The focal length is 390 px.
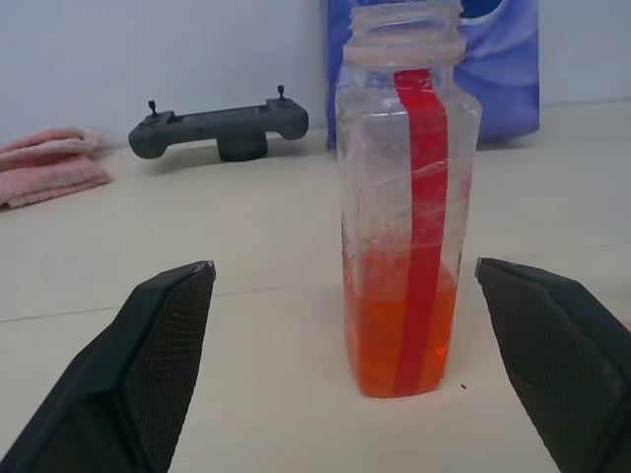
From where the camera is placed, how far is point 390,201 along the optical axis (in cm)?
13.0

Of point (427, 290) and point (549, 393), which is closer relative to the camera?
point (549, 393)

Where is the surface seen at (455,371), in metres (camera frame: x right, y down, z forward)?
(0.067, 0.065, 0.190)

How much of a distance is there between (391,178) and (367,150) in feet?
0.040

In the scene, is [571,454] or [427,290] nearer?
[571,454]

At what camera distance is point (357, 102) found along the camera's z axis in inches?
4.96

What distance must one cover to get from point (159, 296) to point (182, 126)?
1.366ft

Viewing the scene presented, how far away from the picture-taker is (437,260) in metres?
0.142

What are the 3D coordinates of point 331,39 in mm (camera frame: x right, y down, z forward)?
(15, -217, 419)

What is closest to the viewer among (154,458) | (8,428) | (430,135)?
(154,458)

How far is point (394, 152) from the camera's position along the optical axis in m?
0.123

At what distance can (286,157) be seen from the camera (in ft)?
1.608

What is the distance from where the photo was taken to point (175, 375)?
0.244 ft

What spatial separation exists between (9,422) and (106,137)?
44.4 cm

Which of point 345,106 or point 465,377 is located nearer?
point 345,106

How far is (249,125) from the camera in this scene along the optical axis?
45.6 centimetres

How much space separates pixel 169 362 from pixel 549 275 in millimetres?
79

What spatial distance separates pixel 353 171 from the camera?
131mm

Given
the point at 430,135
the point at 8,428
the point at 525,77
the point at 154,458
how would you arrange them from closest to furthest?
the point at 154,458 → the point at 430,135 → the point at 8,428 → the point at 525,77

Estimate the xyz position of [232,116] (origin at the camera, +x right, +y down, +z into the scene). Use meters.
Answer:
(-0.103, -0.148, 0.467)

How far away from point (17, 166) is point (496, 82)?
0.553 metres

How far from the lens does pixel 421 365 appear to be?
0.166m

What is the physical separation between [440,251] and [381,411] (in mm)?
82
